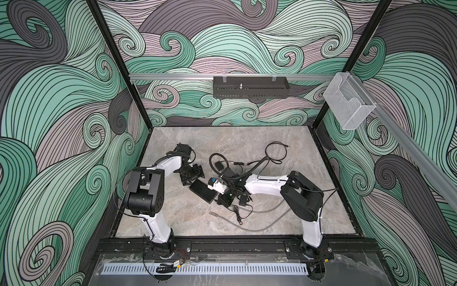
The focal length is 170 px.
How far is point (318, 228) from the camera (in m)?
0.57
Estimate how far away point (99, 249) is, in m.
0.76
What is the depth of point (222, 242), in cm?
77.9
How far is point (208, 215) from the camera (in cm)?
85.1
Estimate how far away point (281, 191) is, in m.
0.51
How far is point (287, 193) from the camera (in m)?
0.49
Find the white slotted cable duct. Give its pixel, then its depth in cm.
(244, 268), 70.8 cm
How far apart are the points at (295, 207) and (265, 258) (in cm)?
37.8
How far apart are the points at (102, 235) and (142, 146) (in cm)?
56.1
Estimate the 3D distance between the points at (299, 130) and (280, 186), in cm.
82.7
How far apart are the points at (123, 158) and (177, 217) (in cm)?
45.0
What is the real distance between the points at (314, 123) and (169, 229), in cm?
115.2
